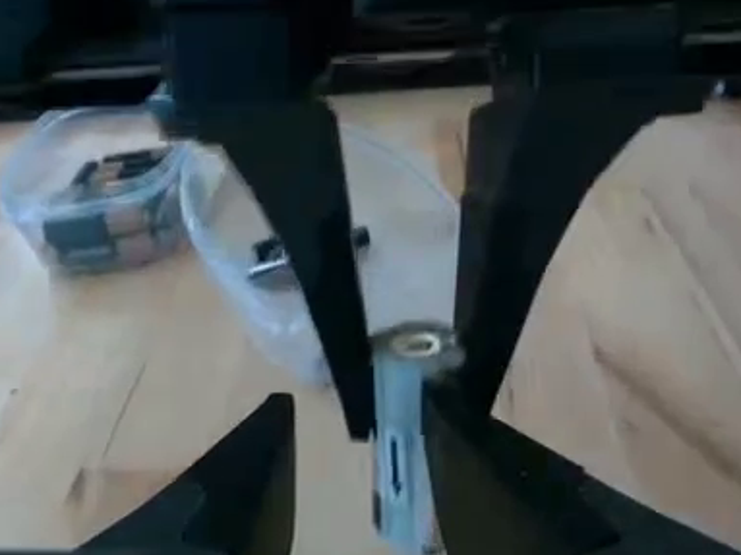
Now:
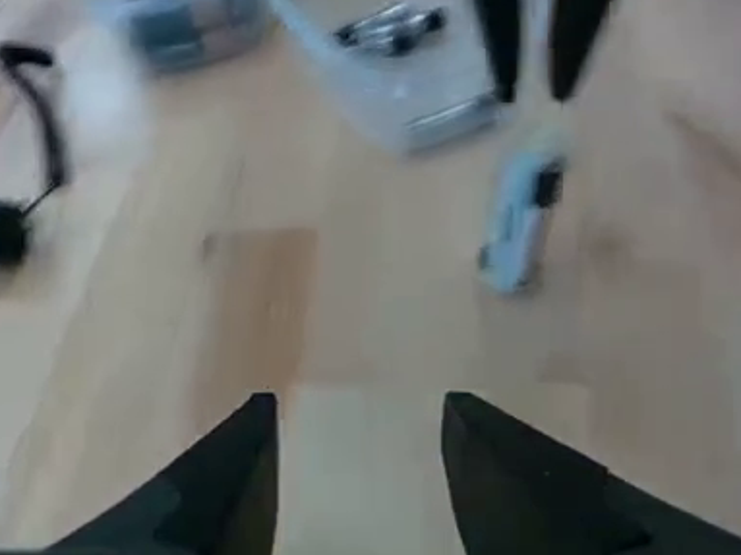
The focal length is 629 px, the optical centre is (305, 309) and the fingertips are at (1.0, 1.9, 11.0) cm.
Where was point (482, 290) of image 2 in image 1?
out of view
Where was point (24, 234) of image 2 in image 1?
out of view
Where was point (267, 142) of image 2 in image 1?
[169, 358]
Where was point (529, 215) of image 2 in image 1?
[420, 458]
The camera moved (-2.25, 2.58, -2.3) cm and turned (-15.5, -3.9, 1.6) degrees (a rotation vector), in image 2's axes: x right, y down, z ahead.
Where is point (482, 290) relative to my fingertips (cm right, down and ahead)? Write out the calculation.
Same point in image 1: out of view, so can't triangulate
Depth ~ 21.7 cm
Right of the camera = (x - centre x) * depth / focal length = (482 - 305) * 21.7 / 629 = 6.1 cm
Down from the camera = (y - centre y) * depth / focal length = (290 - 309) * 21.7 / 629 = -0.7 cm
From the fingertips = (right, down, depth) - fingertips = (6.1, -0.7, 21.7) - (1.0, 1.9, 11.0) = (5.1, -2.6, 10.7) cm
Between the fingers? no
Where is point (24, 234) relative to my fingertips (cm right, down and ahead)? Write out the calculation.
Same point in image 1: out of view, so can't triangulate
Depth ~ 26.8 cm
Right of the camera = (x - centre x) * depth / focal length = (24 - 305) * 26.8 / 629 = -12.0 cm
Down from the camera = (y - centre y) * depth / focal length = (234 - 309) * 26.8 / 629 = -3.2 cm
From the fingertips = (right, down, depth) - fingertips = (-12.0, -3.2, 26.8) - (1.0, 1.9, 11.0) = (-13.0, -5.1, 15.8) cm
Between the fingers? no
